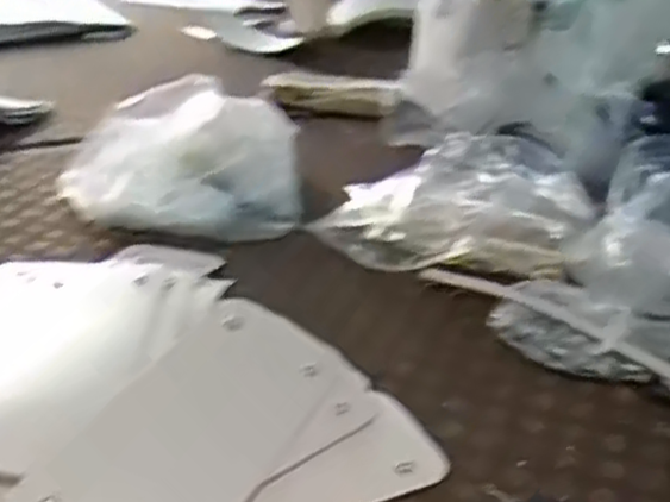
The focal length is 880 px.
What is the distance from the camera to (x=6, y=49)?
1673mm

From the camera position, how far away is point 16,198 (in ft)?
3.574

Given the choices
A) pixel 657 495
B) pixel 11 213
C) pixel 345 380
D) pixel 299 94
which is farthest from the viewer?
pixel 299 94

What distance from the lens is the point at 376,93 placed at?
1.239 meters

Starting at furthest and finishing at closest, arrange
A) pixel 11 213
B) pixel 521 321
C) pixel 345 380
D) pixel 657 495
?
pixel 11 213 > pixel 521 321 > pixel 345 380 > pixel 657 495

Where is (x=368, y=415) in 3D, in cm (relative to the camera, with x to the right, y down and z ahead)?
(2.7, 13.2, 70.2)

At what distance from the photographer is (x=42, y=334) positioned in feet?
2.333

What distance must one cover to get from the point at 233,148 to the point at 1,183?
312mm

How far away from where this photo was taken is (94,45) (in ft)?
5.582

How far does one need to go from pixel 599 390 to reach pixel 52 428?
459 millimetres

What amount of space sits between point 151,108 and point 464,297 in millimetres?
439

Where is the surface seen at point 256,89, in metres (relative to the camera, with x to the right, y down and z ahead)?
(-0.128, -0.263, 1.432)

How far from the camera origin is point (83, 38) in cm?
170.8

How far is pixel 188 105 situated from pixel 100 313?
40.2cm

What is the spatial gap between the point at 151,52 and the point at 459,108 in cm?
63.5

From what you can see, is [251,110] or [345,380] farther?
[251,110]

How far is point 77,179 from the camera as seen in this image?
106.2cm

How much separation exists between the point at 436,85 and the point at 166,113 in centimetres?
45.8

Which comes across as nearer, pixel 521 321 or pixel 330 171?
pixel 521 321

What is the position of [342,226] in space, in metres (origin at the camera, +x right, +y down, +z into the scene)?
(0.008, -0.028, 1.003)

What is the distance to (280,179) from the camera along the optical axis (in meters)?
1.065

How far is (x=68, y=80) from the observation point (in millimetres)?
1597

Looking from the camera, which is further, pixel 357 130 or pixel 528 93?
pixel 357 130
